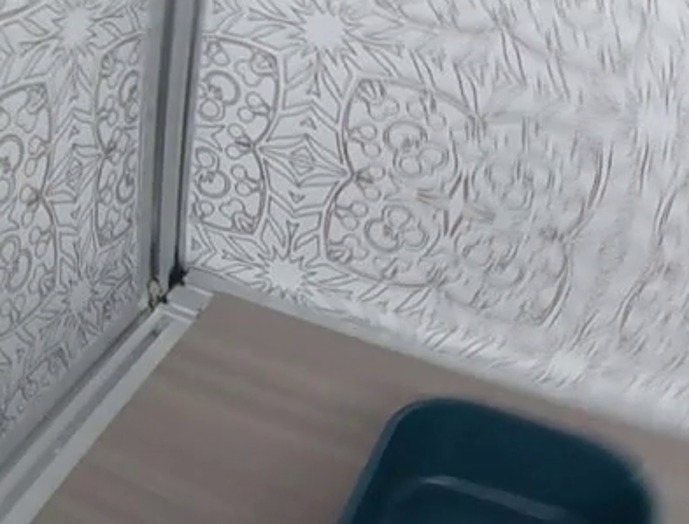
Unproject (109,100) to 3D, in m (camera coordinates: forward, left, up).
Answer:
(0.495, 0.166, 0.113)

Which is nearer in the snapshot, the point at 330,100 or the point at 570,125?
the point at 570,125

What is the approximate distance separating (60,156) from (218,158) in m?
0.149

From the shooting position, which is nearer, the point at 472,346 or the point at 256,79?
the point at 256,79

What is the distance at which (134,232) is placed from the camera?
1.919ft

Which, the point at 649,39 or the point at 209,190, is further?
the point at 209,190

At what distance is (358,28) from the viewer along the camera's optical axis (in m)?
0.499

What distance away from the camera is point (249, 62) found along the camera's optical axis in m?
0.534

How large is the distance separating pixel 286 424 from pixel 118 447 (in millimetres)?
113

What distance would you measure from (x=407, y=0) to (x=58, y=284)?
31.2 cm

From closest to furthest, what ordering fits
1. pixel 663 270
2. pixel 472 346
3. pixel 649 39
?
pixel 649 39, pixel 663 270, pixel 472 346

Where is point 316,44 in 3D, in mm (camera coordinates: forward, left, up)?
(513, 20, 155)

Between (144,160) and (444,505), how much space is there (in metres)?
0.341

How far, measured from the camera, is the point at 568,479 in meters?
0.418

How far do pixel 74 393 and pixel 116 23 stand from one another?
26.4 centimetres

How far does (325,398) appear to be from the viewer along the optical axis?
50.9 centimetres

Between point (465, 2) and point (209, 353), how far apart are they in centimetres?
30.3

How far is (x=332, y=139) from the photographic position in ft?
1.781

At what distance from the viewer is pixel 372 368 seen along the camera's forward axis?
54.3 cm

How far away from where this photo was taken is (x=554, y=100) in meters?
0.480

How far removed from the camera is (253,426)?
47.3 centimetres

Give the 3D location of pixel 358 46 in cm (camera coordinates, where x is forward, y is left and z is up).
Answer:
(50.5, -1.0, 15.1)

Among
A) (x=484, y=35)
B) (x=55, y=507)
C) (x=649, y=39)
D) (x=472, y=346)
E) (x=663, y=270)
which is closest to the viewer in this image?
(x=55, y=507)
